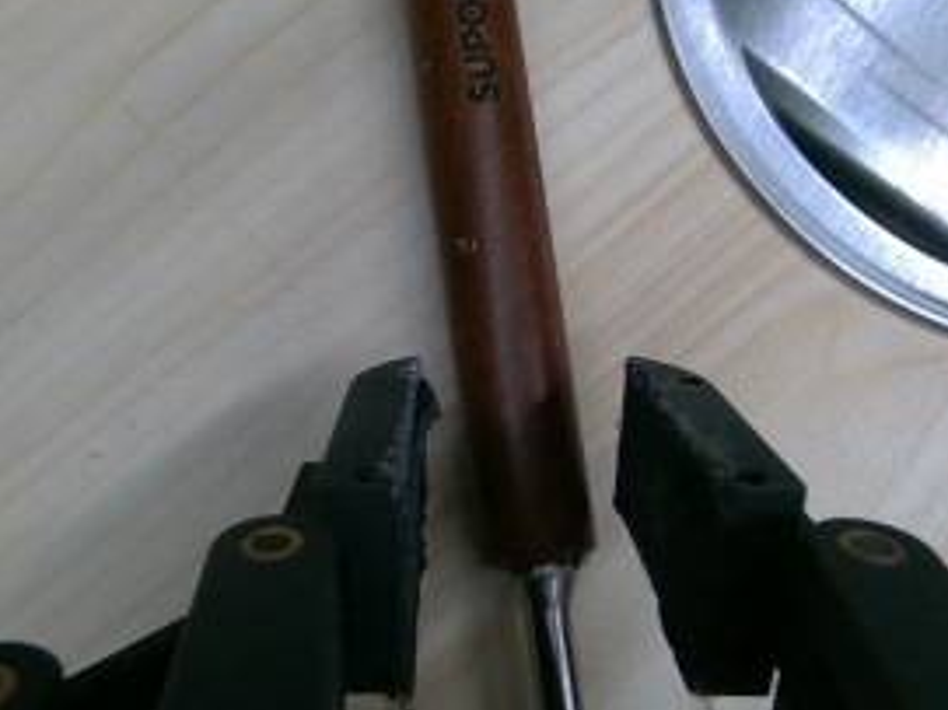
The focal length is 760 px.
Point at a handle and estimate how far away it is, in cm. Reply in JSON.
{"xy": [505, 271], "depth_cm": 11.7}
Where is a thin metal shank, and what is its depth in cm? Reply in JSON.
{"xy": [561, 673], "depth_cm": 11.3}
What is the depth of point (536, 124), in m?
0.133
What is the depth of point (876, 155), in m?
0.132
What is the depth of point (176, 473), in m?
0.120
